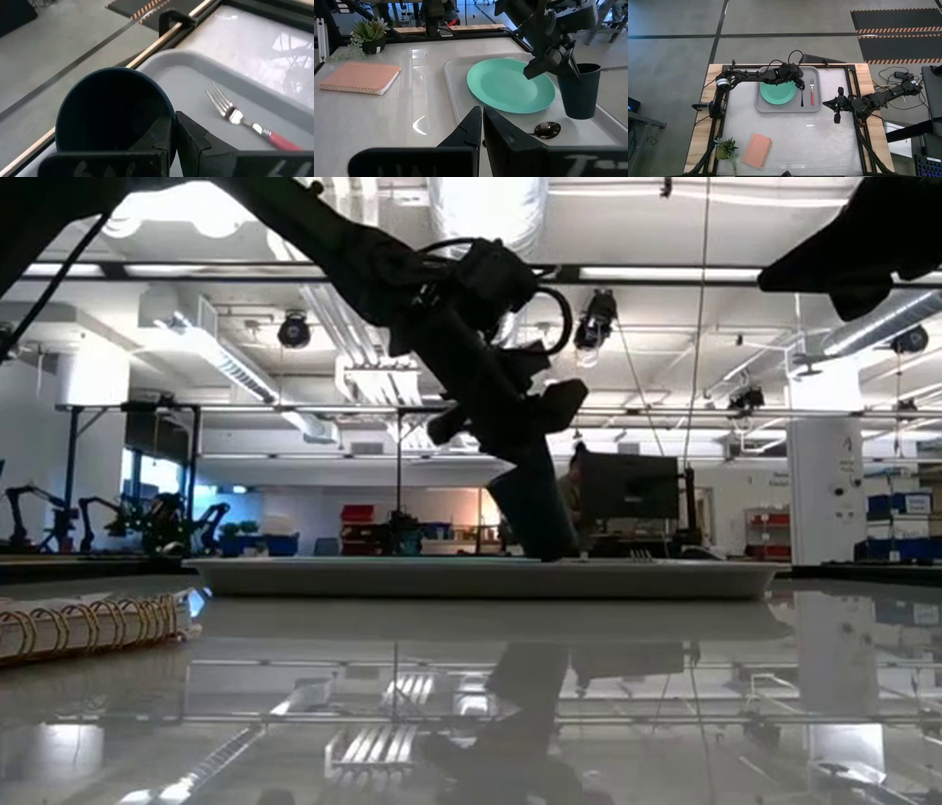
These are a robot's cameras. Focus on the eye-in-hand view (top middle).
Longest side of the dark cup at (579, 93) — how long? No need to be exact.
It measures roughly 118 mm.
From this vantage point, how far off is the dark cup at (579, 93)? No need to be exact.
That's 314 mm.
